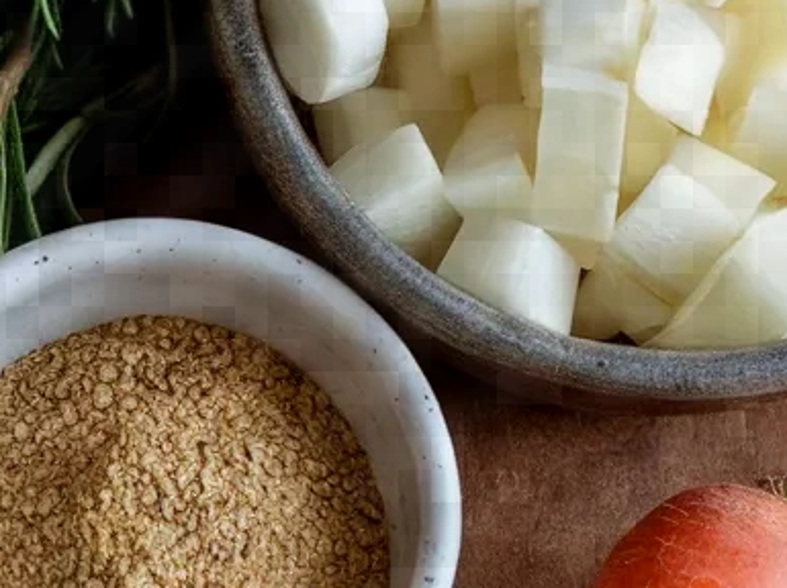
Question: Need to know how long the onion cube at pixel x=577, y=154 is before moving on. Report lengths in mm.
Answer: 22 millimetres

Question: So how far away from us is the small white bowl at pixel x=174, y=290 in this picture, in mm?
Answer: 468 millimetres

